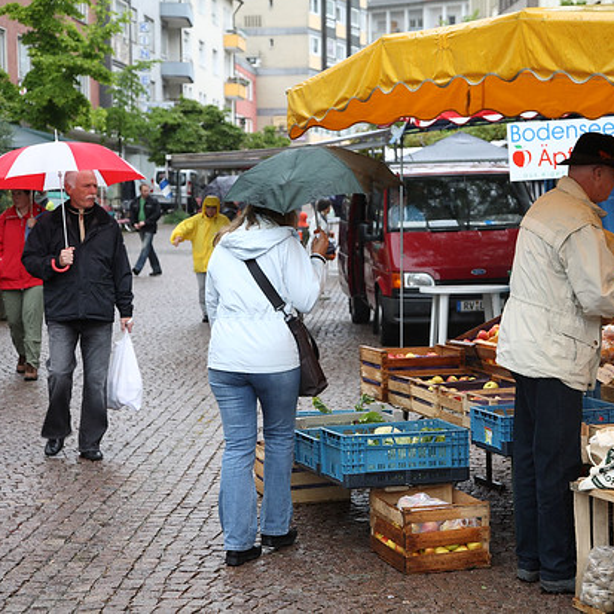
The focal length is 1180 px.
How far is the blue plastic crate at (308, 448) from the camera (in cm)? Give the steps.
Opposite edges: (315, 427), (315, 473)
Real span ≈ 26.7 cm
Span in the image = 473 - 427 = 46 px
Depth = focal length * real span / span in the image = 1180 * 26.7 / 46 = 684.9 cm
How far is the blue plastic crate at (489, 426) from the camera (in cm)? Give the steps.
Opposite edges: (505, 404), (505, 456)
Real span ≈ 28.7 cm
Span in the image = 456 - 404 = 52 px
Depth = focal length * real span / span in the image = 1180 * 28.7 / 52 = 651.3 cm
